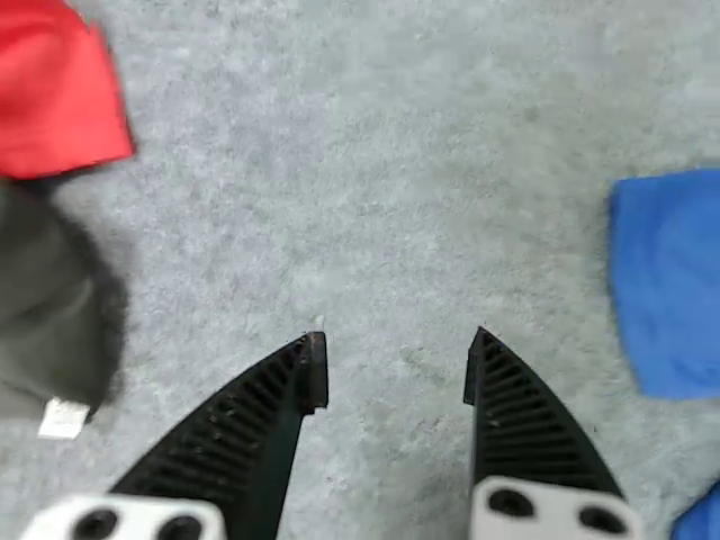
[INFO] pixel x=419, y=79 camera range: 207 mm
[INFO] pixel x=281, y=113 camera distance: 206 mm
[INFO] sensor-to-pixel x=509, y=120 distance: 211 mm
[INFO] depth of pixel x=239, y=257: 213 mm
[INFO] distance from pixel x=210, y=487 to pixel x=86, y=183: 164 mm
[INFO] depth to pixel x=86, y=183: 207 mm
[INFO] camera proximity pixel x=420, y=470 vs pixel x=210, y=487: Pixel x=210, y=487
